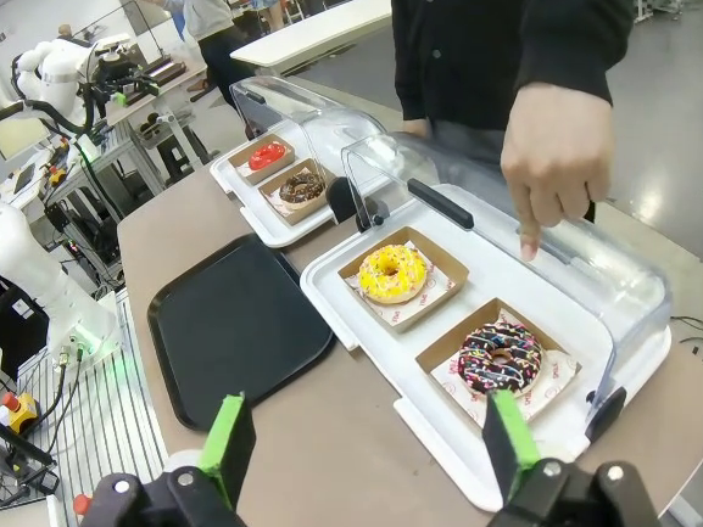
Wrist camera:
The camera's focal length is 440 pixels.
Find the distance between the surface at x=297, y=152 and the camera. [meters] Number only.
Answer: 0.96
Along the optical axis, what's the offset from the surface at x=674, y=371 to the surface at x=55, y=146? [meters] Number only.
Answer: 1.78
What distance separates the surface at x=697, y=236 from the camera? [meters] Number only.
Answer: 1.42
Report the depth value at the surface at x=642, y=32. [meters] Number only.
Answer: 2.84
